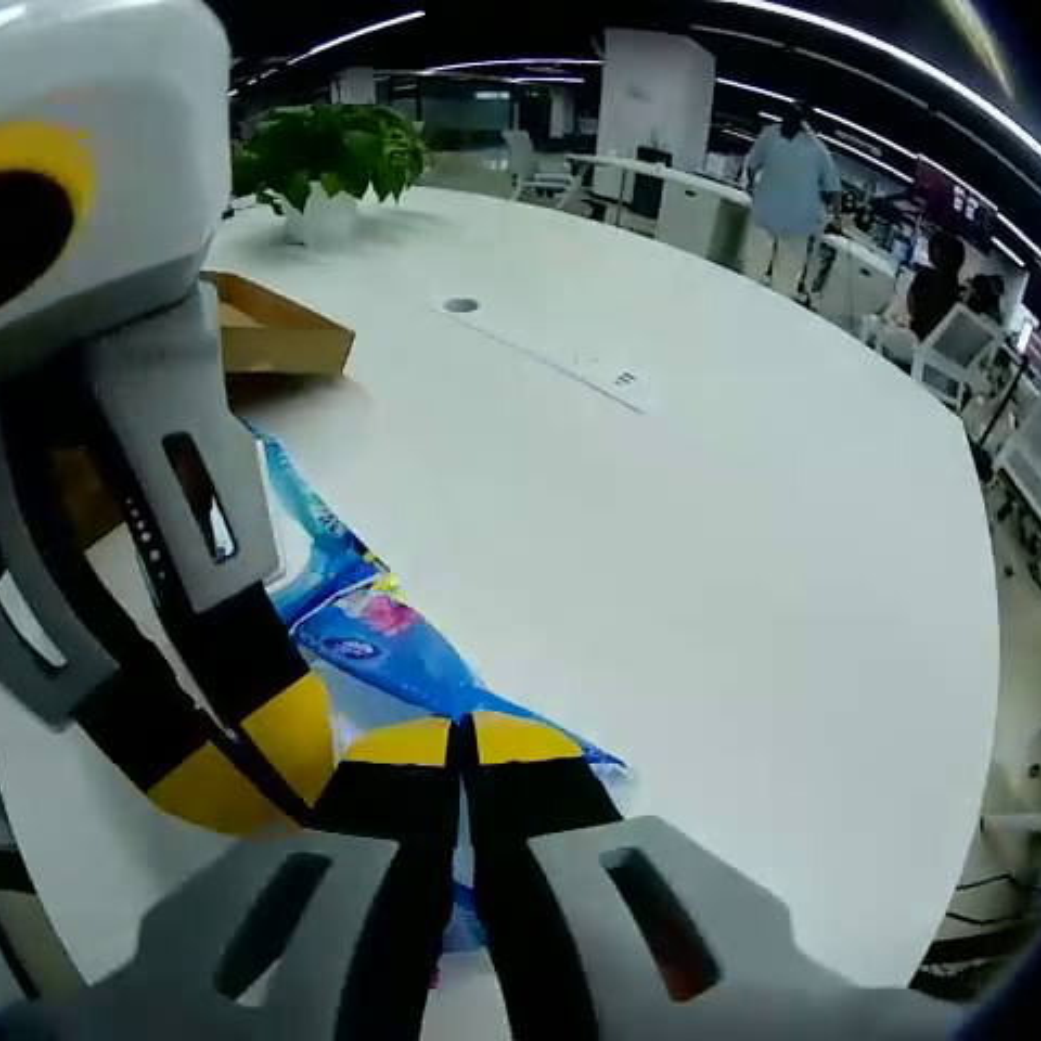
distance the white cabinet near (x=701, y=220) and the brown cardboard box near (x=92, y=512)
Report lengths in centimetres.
Roughly 317.9 centimeters in a straight line.
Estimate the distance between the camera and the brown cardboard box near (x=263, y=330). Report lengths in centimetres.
Somewhere near 28.4 centimeters.
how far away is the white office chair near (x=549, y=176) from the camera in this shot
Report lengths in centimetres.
244.6 centimeters from the camera.
